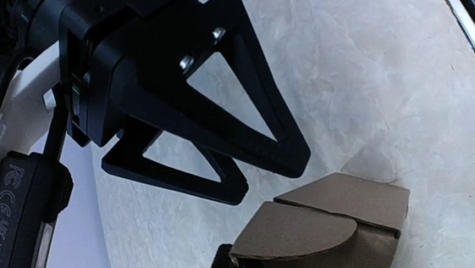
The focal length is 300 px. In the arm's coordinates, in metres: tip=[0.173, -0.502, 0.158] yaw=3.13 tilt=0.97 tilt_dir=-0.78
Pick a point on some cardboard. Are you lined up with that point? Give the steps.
Cardboard: pixel (324, 241)
Going straight down, the gripper lands at: (381, 193)
Gap right in the picture ≈ 0.022 m (measured in the arm's xy plane; from this camera angle, the point appears left of the landing spot)
Gap up in the picture ≈ 0.003 m
Picture right, in the arm's axes = (cos(yaw), sin(yaw)) = (cos(3.13), sin(3.13)) = (-1.000, 0.012)
Picture up, in the arm's axes = (-sin(yaw), cos(yaw)) = (-0.012, -1.000)
Move = gap right · picture right + gap up · picture up = 0.022 · (-1.000, 0.012) + 0.003 · (-0.012, -1.000) = (-0.022, -0.003) m
Goal = tip + move = (0.173, -0.502) + (-0.022, -0.003) = (0.151, -0.505) m
Length of the move = √((-0.022)² + (-0.003)²) = 0.022 m
Lined up (within 0.02 m)? 0.022 ≥ 0.02, so no
